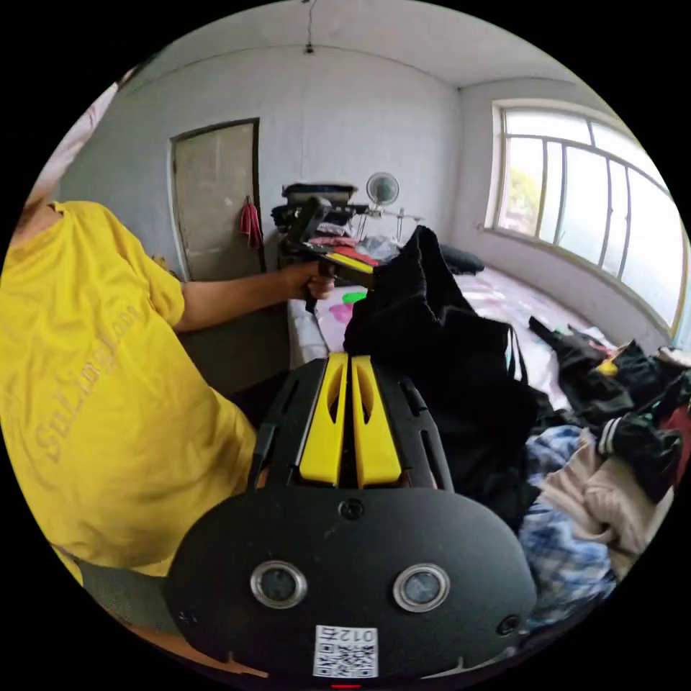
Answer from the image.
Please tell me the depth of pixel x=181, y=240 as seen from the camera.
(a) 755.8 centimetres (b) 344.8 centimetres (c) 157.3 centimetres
(c) 157.3 centimetres
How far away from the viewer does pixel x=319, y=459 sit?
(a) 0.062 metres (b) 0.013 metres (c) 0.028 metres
(a) 0.062 metres
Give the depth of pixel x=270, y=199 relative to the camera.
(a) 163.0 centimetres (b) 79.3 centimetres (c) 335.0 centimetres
(a) 163.0 centimetres
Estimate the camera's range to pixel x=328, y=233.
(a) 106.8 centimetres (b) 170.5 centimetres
(a) 106.8 centimetres
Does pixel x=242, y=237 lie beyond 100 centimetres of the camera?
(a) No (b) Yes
(b) Yes
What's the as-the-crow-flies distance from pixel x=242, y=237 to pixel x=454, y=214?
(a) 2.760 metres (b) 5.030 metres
(a) 2.760 metres
